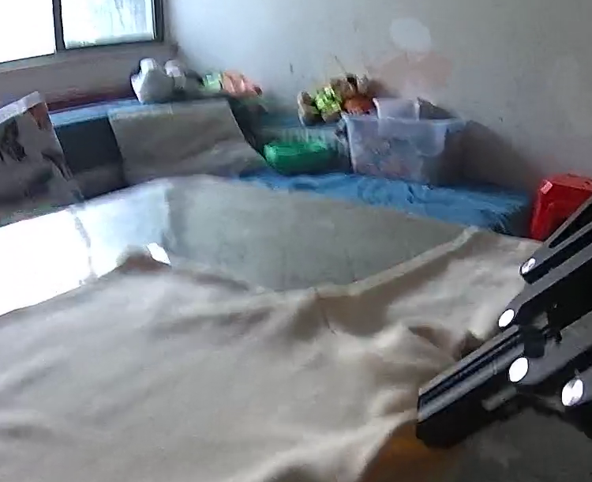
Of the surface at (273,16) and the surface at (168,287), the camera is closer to the surface at (168,287).
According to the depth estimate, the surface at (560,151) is 1.99 m from the camera.
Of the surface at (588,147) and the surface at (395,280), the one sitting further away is the surface at (588,147).
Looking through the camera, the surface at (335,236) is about 0.54 m away.
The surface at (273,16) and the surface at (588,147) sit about 1.60 m from each other.
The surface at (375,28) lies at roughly 2.41 m from the camera.
